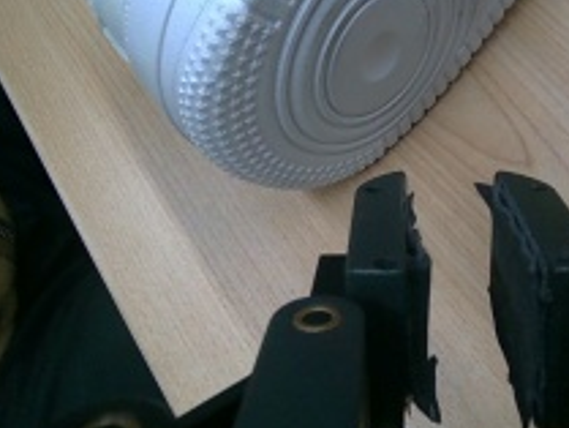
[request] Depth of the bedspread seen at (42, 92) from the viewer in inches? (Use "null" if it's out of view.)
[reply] null
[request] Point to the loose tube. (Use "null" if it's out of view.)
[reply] null
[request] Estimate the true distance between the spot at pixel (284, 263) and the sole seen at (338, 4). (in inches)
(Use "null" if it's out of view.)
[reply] ~3.2 inches
